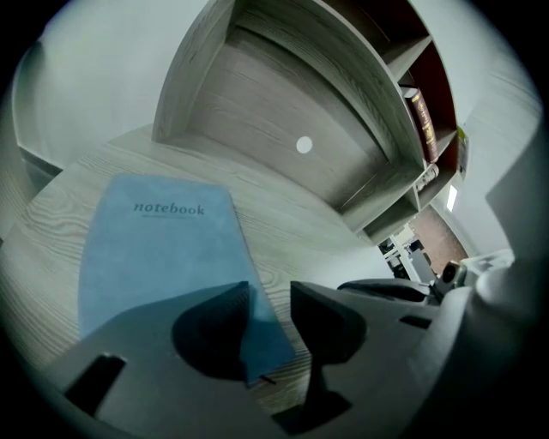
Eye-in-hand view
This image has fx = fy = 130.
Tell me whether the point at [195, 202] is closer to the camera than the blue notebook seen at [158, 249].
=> no
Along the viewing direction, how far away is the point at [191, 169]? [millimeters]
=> 178 mm
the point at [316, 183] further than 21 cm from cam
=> yes
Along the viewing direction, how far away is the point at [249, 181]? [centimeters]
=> 24.9 cm
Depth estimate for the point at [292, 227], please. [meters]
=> 0.230 m
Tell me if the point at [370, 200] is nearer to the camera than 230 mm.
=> no
